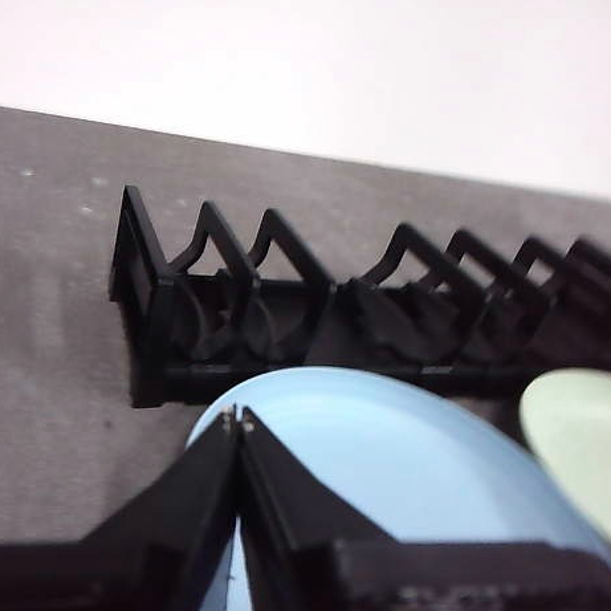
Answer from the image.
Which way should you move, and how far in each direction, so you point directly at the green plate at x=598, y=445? 23.5 cm right, 15.1 cm down
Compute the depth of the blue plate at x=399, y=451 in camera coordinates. 34.0 cm
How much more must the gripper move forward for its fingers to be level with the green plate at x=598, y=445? 22.2 cm
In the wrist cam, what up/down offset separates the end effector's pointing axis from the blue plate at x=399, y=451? 12.4 cm down
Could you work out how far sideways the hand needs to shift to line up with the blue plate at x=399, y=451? 9.2 cm right
